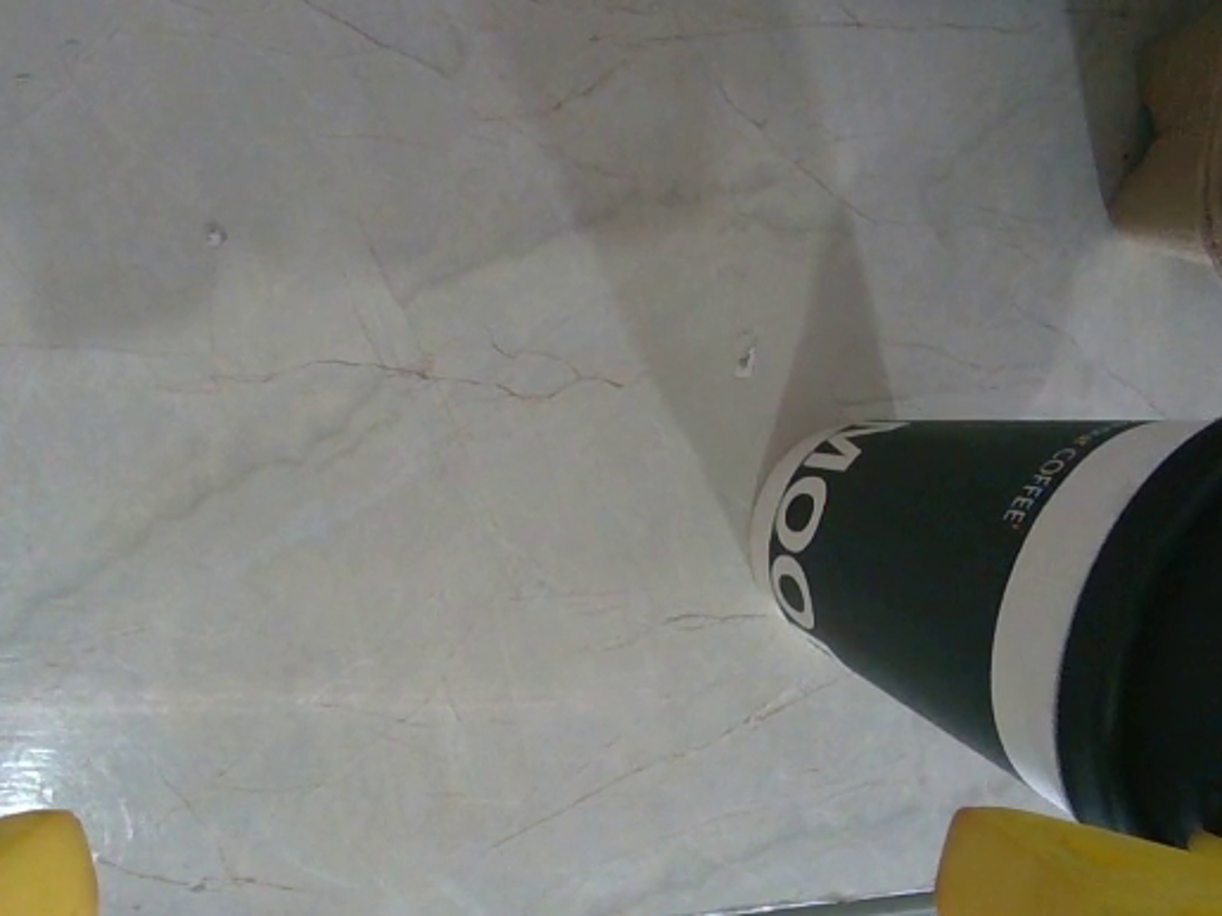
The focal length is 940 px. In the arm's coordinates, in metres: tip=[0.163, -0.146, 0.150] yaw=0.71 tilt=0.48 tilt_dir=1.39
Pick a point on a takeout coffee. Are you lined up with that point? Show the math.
Takeout coffee: at (947, 577)
Spot straight below the gripper: (289, 576)
Error right in the image ~ 0.115 m
Error up in the image ~ 0.007 m
Image right, in the arm's axes = (cos(yaw), sin(yaw)) = (cos(0.71), sin(0.71)) = (0.758, 0.652)
Image up, in the arm's axes = (-sin(yaw), cos(yaw)) = (-0.652, 0.758)
Move = error right * image right + error up * image up = 0.115 * (0.758, 0.652) + 0.007 * (-0.652, 0.758) = (0.083, 0.080) m
Target = tip + move = (0.163, -0.146) + (0.083, 0.080) = (0.246, -0.066) m
Length of the move = sqrt(0.083**2 + 0.080**2) = 0.115 m
Lined up (within 0.02 m)? 0.115 >= 0.02, so no
